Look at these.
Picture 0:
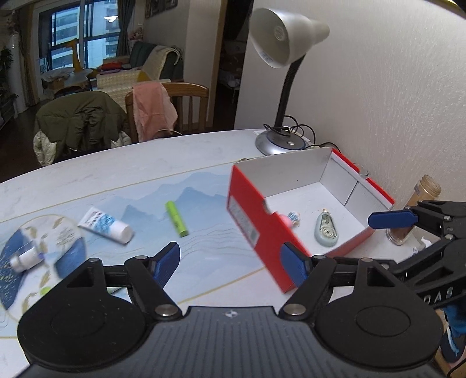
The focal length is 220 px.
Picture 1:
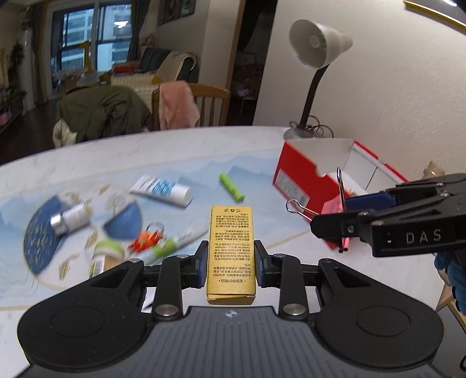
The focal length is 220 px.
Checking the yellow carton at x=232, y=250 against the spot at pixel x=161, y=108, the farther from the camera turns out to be the spot at pixel x=161, y=108.
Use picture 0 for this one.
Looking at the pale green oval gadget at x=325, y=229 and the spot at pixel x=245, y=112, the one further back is the spot at pixel x=245, y=112.
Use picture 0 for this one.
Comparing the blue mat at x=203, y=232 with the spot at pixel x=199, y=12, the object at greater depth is the spot at pixel x=199, y=12.
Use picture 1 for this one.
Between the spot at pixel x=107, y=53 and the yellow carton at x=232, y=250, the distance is 203.2 in.
